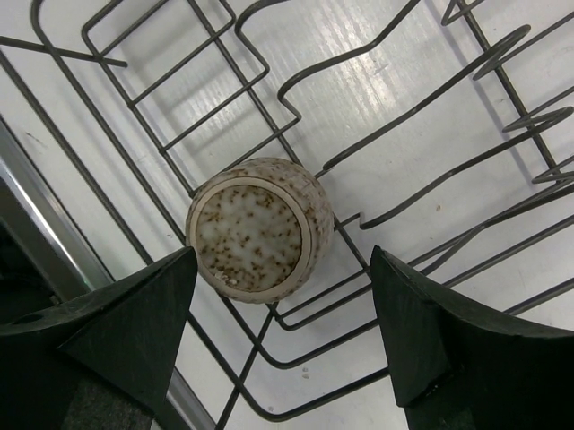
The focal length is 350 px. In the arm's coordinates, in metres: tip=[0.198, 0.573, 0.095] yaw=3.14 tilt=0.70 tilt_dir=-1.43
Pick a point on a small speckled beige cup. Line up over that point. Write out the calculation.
Small speckled beige cup: at (260, 227)
Where the gripper would land: (284, 251)
Offset right in the picture ≈ -0.011 m
Offset up in the picture ≈ 0.010 m
Picture right, in the arm's axes = (cos(yaw), sin(yaw)) = (cos(3.14), sin(3.14)) = (-1.000, 0.002)
Picture up, in the arm's axes = (-sin(yaw), cos(yaw)) = (-0.002, -1.000)
Move = offset right × picture right + offset up × picture up = -0.011 × (-1.000, 0.002) + 0.010 × (-0.002, -1.000) = (0.011, -0.010) m
Goal = tip + move = (0.198, 0.573) + (0.011, -0.010) = (0.209, 0.563) m
Length of the move = √(0.011² + (-0.010)²) = 0.015 m
Lined up already (within 0.02 m)? 0.015 < 0.02, so yes
